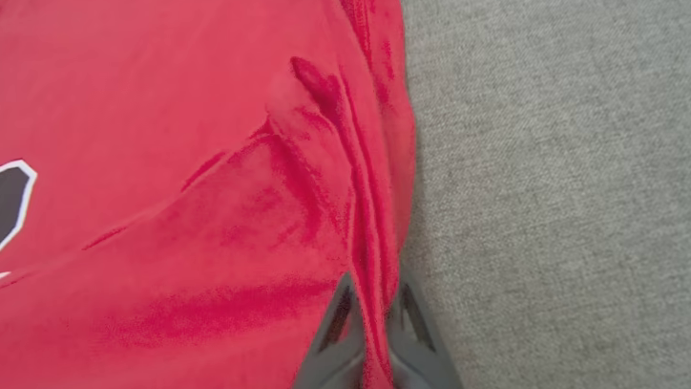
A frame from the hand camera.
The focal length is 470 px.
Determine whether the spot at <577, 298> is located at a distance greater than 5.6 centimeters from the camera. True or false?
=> True.
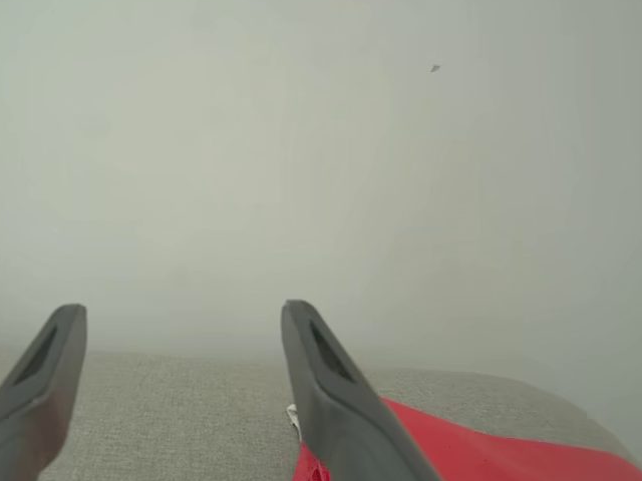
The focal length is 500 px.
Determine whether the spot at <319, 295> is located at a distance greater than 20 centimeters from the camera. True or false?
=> True.
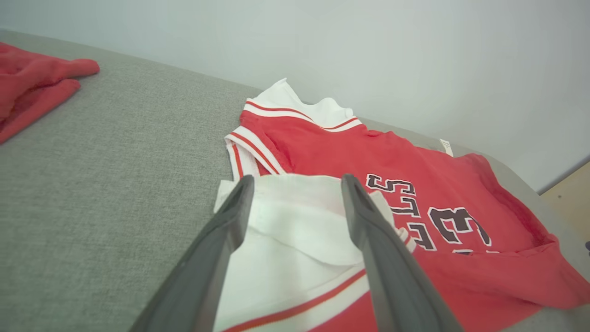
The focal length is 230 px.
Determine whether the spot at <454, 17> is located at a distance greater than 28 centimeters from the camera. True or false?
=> True.
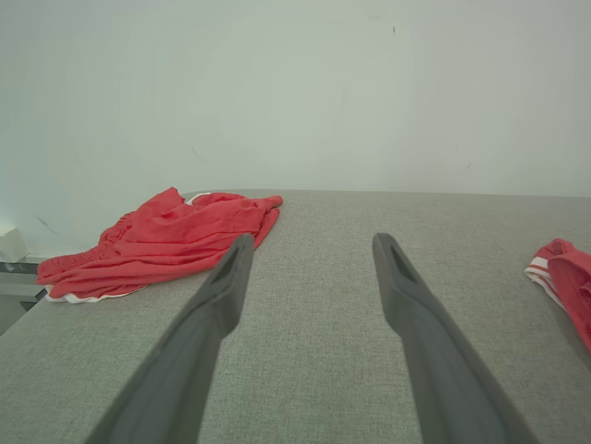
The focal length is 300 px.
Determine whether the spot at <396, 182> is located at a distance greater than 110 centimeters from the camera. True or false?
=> False.
